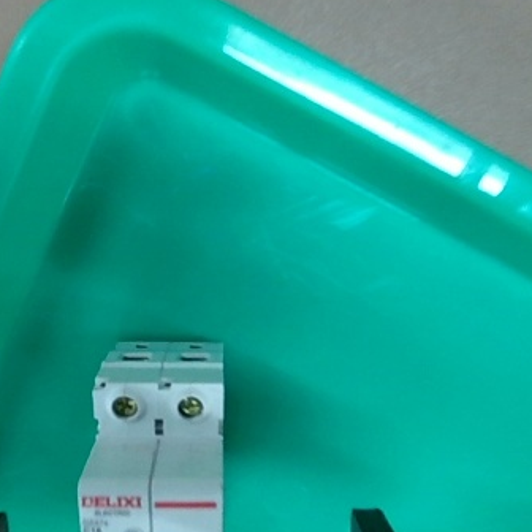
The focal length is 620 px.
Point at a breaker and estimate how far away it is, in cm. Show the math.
Location: (157, 491)
Edge pixels: (78, 497), (222, 497)
Size in the image = 222 - 78 = 144 px
Actual size ~ 3.4 cm
Depth = focal length * actual size / size in the image = 620 * 3.4 / 144 = 14.6 cm
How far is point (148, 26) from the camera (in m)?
0.159
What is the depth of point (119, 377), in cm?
16.6
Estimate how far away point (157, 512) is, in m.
0.147
